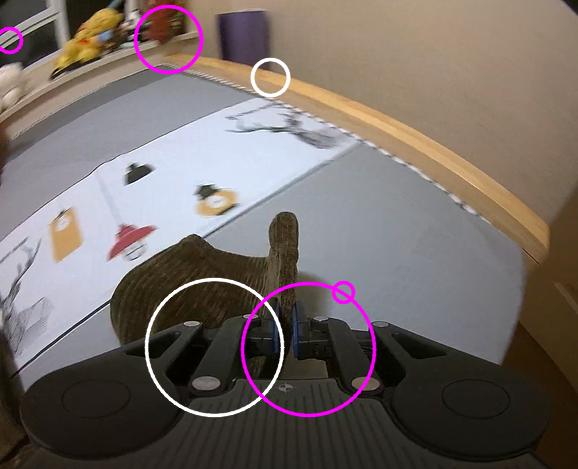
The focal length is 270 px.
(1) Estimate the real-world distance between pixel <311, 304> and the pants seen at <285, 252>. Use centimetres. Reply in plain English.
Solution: Somewhere around 11.4 centimetres.
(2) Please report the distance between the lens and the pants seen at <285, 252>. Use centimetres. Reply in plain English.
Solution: Depth: 18.2 centimetres.
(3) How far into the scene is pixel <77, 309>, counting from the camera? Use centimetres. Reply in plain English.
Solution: Looks like 25.6 centimetres.
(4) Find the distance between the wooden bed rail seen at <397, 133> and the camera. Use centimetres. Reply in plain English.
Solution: Estimated at 44.4 centimetres.
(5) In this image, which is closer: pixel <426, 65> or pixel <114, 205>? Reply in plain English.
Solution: Closer: pixel <114, 205>
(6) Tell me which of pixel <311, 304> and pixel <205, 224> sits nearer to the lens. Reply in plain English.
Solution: Looks like pixel <311, 304>.
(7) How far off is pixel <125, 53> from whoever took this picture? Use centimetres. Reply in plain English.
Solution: 84.8 centimetres.
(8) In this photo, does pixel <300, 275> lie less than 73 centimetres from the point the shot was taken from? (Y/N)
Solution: Y
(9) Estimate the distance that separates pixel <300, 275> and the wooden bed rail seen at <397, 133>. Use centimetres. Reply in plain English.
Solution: roughly 33.8 centimetres
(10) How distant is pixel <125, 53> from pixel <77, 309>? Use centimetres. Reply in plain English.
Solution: About 120.2 centimetres, straight-line.
